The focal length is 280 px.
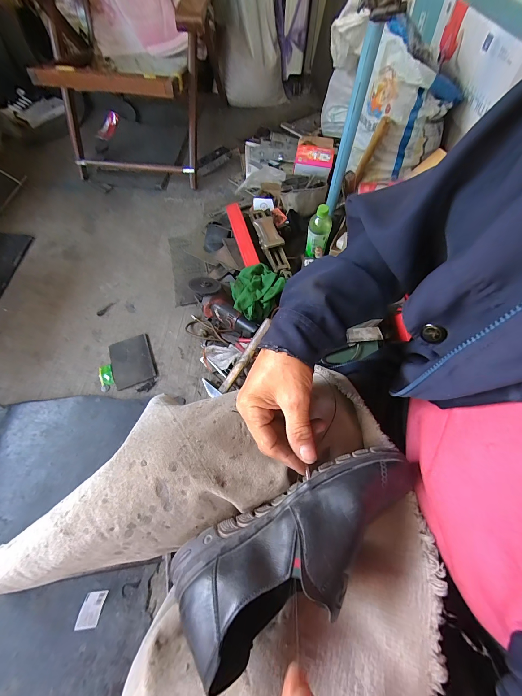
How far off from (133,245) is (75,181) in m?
0.331

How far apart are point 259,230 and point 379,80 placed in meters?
0.426

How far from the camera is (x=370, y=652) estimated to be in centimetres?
23.2

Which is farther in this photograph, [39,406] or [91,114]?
[91,114]

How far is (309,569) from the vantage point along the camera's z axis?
0.702ft

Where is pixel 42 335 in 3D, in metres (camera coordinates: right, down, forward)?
(-0.610, -0.036, 0.779)

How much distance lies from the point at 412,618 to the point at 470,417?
0.177 meters

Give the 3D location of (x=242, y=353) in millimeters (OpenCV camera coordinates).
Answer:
(-48, 14, 739)

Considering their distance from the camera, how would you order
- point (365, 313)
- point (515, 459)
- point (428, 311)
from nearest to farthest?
point (515, 459) → point (428, 311) → point (365, 313)

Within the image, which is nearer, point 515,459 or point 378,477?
point 515,459

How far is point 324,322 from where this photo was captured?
0.286 m

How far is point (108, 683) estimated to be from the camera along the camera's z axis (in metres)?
0.478

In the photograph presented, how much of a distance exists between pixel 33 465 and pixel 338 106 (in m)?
1.338

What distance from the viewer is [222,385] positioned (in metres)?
0.732

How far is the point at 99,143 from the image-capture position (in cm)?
106.0

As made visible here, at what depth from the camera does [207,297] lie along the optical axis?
79.2 centimetres

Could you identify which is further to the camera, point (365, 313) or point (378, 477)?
point (365, 313)

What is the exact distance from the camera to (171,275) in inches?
36.04

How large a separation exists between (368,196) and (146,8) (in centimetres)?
97.2

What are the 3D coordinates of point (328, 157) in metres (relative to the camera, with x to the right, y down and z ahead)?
(0.216, -0.612, 0.898)

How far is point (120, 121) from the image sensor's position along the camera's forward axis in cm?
108.6

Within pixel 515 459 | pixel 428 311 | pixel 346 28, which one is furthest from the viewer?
pixel 346 28

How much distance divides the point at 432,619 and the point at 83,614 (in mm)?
598
